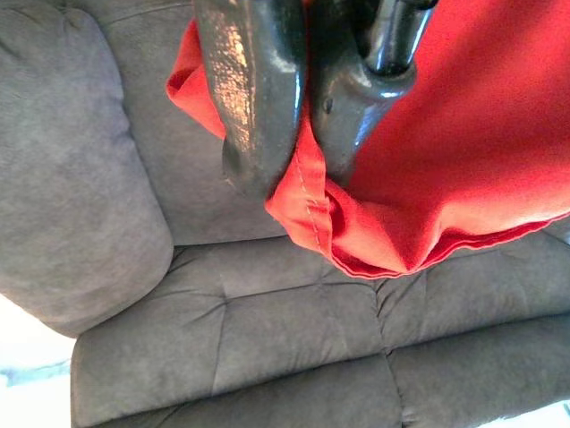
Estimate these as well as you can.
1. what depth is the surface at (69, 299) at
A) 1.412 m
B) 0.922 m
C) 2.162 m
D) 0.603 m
D) 0.603 m
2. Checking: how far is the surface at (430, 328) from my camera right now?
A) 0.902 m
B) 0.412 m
A) 0.902 m
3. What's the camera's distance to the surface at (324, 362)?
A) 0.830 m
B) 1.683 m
A) 0.830 m
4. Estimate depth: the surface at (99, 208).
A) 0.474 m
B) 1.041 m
A) 0.474 m
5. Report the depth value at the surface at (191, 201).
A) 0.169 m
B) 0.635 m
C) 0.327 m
B) 0.635 m
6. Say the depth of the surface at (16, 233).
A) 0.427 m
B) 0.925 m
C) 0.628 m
A) 0.427 m
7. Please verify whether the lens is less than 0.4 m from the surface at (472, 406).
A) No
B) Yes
A) No
